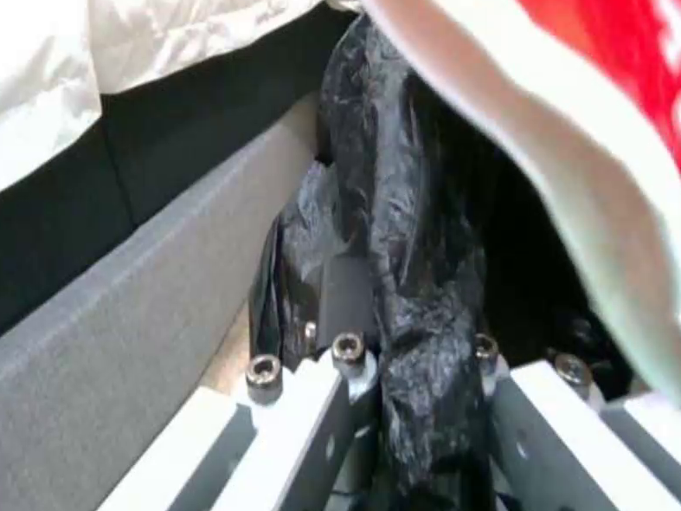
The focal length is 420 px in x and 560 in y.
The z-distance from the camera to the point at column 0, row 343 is 379 mm.
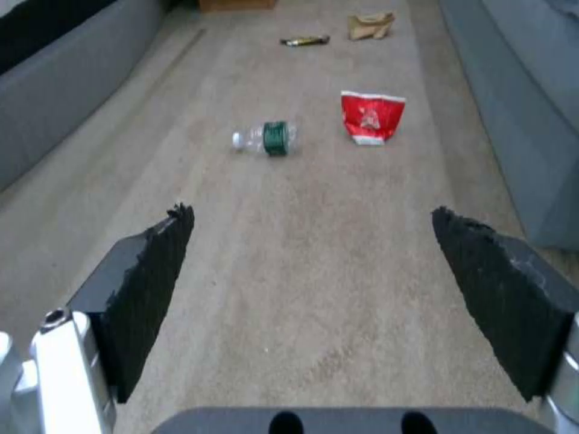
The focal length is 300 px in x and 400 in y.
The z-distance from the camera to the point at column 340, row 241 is 593 mm.
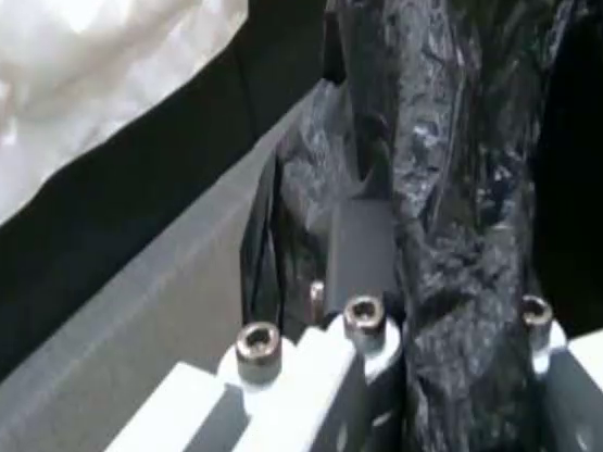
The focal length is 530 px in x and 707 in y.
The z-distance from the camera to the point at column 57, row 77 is 353 mm.
